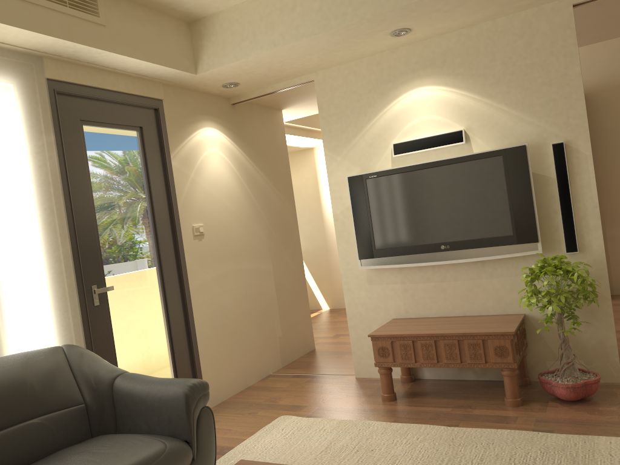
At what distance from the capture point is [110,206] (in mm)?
3713

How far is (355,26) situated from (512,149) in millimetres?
1357

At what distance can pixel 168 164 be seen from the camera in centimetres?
418

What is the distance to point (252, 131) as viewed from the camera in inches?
206

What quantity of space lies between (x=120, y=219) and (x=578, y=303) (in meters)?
3.07

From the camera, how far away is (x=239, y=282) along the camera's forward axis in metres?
4.79

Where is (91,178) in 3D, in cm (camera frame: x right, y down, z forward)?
(-147, -36, 360)

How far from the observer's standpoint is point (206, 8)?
3.90m

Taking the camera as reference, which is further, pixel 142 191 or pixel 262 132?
pixel 262 132

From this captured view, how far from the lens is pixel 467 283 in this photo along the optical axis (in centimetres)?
404

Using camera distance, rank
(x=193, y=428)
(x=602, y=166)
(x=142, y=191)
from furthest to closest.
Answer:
(x=602, y=166) > (x=142, y=191) > (x=193, y=428)

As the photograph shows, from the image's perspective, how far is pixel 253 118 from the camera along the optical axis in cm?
529

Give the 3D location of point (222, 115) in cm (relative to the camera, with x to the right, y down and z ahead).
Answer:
(-79, -106, 485)

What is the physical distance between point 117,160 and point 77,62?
0.69 m

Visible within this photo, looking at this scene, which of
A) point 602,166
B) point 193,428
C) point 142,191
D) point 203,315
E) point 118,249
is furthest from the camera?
point 602,166

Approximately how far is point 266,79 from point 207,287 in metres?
1.81

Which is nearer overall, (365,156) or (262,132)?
(365,156)

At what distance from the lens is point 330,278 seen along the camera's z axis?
8.27 meters

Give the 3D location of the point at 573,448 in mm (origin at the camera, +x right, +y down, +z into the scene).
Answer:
(1365, 1123, 2786)

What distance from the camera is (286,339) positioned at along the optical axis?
5350 millimetres

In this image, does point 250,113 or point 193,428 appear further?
point 250,113

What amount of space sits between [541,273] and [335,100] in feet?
6.99

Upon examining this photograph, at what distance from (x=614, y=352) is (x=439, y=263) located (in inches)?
50.8
